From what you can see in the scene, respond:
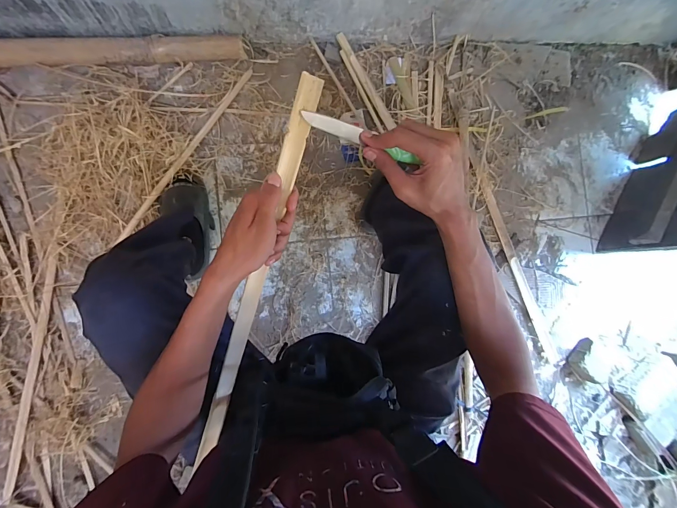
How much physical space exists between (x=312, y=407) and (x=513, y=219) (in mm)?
963

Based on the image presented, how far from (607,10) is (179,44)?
1327 millimetres

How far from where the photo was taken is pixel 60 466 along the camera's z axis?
88.8cm

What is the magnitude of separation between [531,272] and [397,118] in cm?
67.6

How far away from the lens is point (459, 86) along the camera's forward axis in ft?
3.603

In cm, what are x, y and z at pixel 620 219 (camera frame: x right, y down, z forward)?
(95.1, -11.7, 110.8)

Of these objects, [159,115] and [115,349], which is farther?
[159,115]

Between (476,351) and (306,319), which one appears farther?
(306,319)

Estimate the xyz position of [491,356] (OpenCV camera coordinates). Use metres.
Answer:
(0.211, 0.141, 0.451)

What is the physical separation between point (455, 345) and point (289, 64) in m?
0.952

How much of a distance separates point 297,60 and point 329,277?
0.681 m

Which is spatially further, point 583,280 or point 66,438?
point 583,280

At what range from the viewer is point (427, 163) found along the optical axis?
0.358 meters

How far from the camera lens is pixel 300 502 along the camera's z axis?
31.9 cm

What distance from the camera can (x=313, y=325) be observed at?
98.9cm

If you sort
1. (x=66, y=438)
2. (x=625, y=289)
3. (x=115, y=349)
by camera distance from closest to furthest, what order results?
(x=115, y=349), (x=66, y=438), (x=625, y=289)

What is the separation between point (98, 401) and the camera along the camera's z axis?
92.0 centimetres

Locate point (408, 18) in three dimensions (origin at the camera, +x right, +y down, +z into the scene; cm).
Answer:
(20.8, -70.3, 97.8)

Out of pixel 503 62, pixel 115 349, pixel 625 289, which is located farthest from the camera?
pixel 625 289

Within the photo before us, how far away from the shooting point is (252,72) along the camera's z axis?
3.250ft

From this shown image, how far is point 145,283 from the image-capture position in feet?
1.402

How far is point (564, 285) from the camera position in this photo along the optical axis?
1.120 metres

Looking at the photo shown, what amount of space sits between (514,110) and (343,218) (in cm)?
71.4
